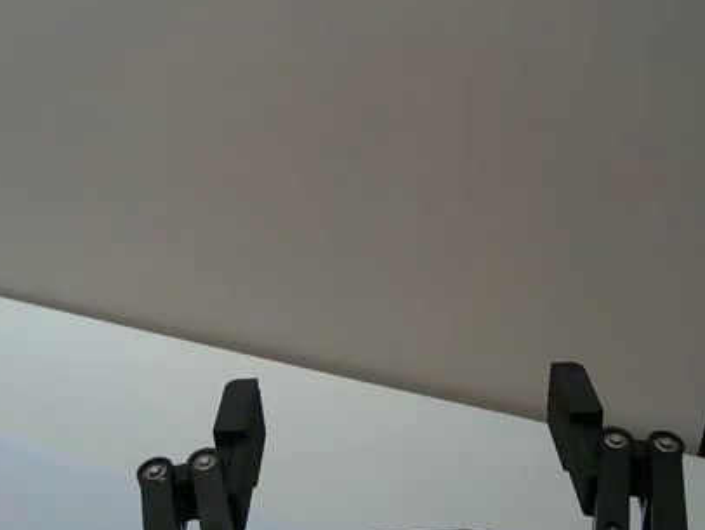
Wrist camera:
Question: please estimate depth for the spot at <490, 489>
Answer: about 16.5 in

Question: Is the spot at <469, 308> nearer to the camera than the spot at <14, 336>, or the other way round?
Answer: the spot at <469, 308>

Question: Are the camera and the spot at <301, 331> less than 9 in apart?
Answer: no

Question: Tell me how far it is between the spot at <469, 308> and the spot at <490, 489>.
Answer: about 4.8 in

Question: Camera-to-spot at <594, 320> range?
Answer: about 17.9 in

